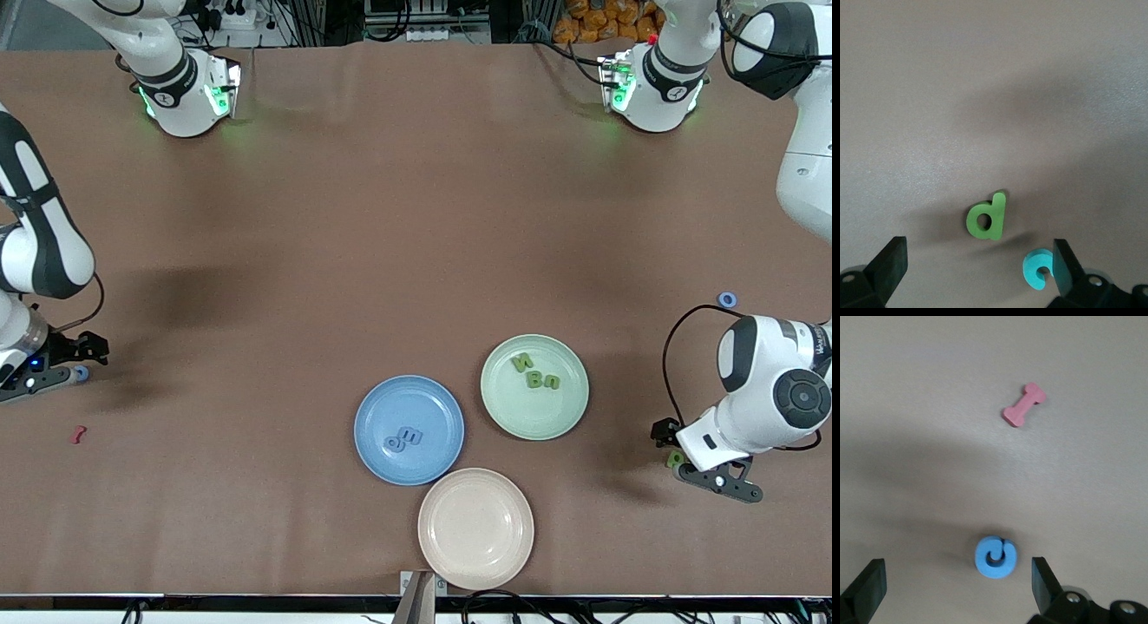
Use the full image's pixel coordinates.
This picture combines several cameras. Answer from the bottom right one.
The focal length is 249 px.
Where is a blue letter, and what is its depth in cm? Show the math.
Location: (996, 557)
Endpoints: (995, 536), (995, 578)
Size in the image = 578 - 536 = 42 px
Actual size: about 3.2 cm
Distance = focal length * actual size / size in the image = 249 * 3.2 / 42 = 19.0 cm
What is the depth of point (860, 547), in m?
0.190
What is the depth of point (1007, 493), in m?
0.192
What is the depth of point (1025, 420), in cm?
18.8
